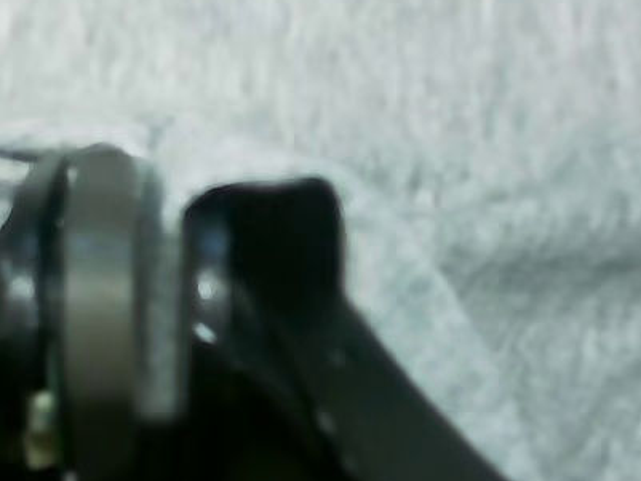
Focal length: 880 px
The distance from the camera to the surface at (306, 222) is 96 millimeters.
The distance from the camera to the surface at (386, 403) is 80 millimeters.
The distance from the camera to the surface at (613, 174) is 137 millimeters.
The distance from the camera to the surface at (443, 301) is 126 millimeters.
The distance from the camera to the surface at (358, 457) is 72 millimeters.
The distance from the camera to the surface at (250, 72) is 131 millimeters.
